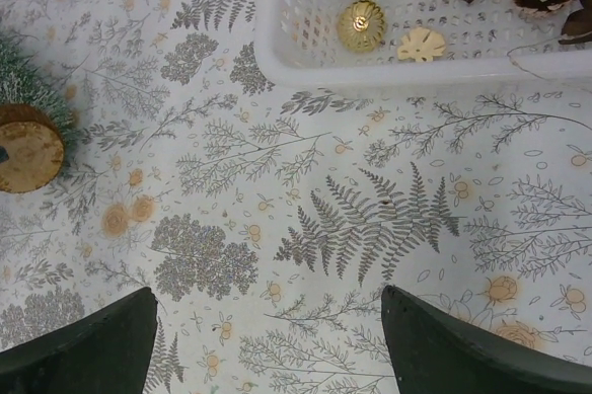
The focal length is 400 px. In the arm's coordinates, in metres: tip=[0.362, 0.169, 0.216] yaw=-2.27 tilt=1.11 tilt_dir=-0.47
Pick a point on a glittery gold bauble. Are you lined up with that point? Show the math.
Glittery gold bauble: pixel (361, 24)
Going straight down, the gripper lands at: (371, 311)
Error right in the picture ≈ 0.015 m (as if seen from straight overhead; perspective puts the point's pixel left of the landing spot)
Error up in the picture ≈ 0.234 m
Picture right, in the arm's axes = (cos(yaw), sin(yaw)) = (cos(-2.27), sin(-2.27)) = (-0.644, -0.765)
Picture up, in the arm's axes = (-sin(yaw), cos(yaw)) = (0.765, -0.644)
Move = error right × picture right + error up × picture up = 0.015 × (-0.644, -0.765) + 0.234 × (0.765, -0.644) = (0.169, -0.162) m
New position = tip + move = (0.362, 0.169) + (0.169, -0.162) = (0.531, 0.007) m
Length of the move = √(0.169² + (-0.162)²) = 0.234 m
Lined up (within 0.02 m)? 0.234 ≥ 0.02, so no
